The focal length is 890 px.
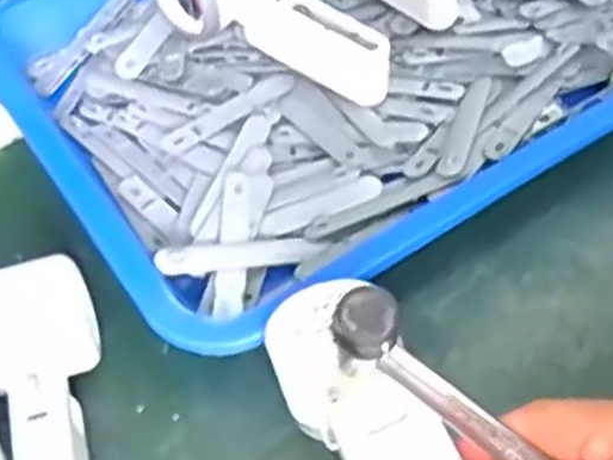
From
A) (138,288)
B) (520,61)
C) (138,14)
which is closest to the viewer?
(138,288)

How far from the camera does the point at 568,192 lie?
501 millimetres

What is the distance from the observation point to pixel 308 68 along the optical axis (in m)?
0.548

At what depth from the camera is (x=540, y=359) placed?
1.420ft

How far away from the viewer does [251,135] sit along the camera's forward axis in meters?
0.533

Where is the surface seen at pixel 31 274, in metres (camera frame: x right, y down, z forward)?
(-0.134, 0.022, 0.441)

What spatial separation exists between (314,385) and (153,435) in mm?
96

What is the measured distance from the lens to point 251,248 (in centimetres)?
47.3

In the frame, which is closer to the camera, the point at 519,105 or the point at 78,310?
the point at 78,310

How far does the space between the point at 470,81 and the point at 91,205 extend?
23.4cm

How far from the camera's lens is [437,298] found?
0.463 meters

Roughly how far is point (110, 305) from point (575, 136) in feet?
0.894

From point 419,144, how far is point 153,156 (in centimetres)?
15.7

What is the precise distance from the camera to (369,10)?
1.936 ft

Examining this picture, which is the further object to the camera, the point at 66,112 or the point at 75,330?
the point at 66,112

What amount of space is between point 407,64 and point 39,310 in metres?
0.269

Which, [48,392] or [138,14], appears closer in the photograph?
[48,392]

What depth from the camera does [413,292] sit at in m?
0.465

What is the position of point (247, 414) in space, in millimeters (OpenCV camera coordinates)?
(-28, 89, 428)

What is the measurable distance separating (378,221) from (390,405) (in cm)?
15.0

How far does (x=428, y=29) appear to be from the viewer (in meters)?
0.564

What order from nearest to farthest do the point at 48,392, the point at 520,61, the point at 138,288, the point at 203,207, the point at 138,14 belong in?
the point at 48,392
the point at 138,288
the point at 203,207
the point at 520,61
the point at 138,14

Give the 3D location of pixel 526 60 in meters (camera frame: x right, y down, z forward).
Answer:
(0.135, -0.104, 0.547)
